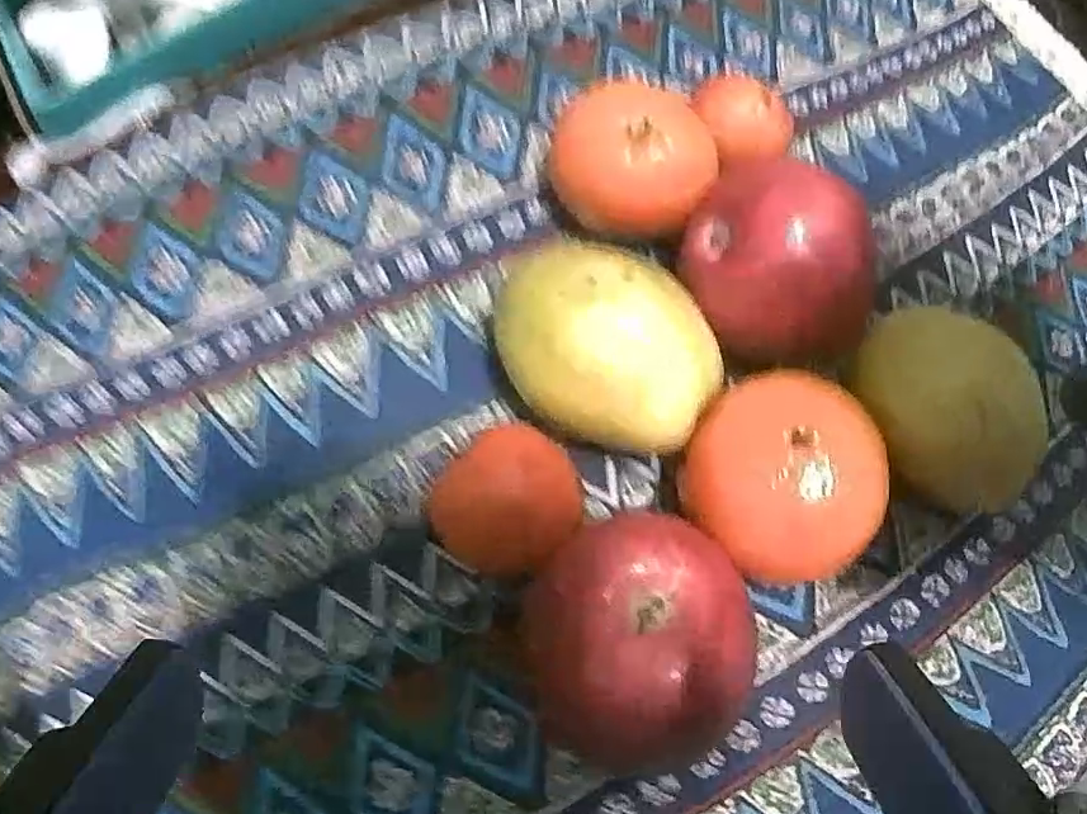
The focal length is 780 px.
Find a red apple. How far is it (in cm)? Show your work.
Pixel: (637, 621)
Opposite edges: (531, 671), (751, 609)
Apparent span = √((751 − 531)² + (671 − 609)²) = 229 px
Physical span ≈ 6.1 cm
Depth = focal length × physical span ÷ apparent span = 780 × 6.1 ÷ 229 = 20.8 cm
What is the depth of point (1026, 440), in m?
0.214
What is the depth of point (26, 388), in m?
0.250
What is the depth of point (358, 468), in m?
0.261
